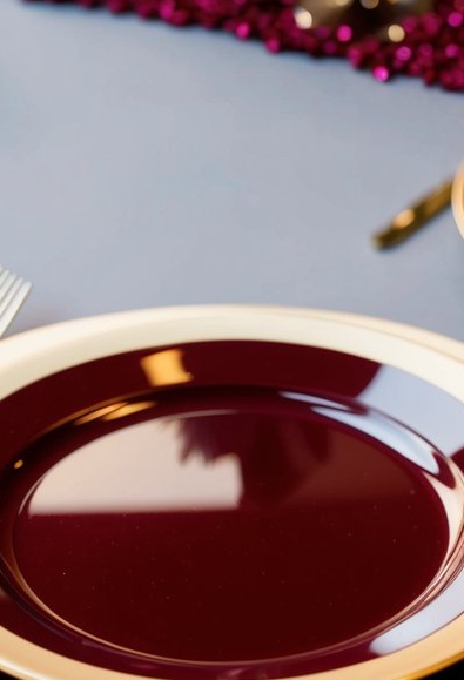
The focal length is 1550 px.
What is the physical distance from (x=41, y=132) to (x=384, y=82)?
22 cm

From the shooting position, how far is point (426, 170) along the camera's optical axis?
0.89 m

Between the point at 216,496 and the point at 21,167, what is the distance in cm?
36

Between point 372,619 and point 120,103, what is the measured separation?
0.52 meters

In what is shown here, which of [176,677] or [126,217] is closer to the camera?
[176,677]

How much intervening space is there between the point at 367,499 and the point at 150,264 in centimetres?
26

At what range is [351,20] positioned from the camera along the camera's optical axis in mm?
1035

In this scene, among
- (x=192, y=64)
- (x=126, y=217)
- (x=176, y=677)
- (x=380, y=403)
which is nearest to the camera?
(x=176, y=677)

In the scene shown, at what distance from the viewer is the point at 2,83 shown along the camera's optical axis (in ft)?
3.26

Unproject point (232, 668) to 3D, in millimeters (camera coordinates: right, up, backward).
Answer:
(0, -106, -504)

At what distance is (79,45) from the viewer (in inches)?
41.0

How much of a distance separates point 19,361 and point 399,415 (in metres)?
0.16

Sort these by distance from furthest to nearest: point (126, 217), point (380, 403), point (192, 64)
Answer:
point (192, 64) → point (126, 217) → point (380, 403)

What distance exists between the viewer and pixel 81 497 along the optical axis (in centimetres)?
59

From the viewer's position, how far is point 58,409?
62 cm

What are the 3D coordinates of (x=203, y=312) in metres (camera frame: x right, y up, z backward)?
(-0.01, 0.01, -0.67)

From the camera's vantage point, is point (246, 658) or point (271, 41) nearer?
point (246, 658)

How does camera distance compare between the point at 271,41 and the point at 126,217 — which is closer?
the point at 126,217

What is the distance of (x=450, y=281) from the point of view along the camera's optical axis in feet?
2.59

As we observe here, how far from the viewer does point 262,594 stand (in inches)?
21.4

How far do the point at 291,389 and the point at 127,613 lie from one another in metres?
0.14

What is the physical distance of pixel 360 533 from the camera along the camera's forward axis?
1.87ft

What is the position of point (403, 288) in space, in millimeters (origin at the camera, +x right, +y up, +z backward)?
(87, 26, -781)
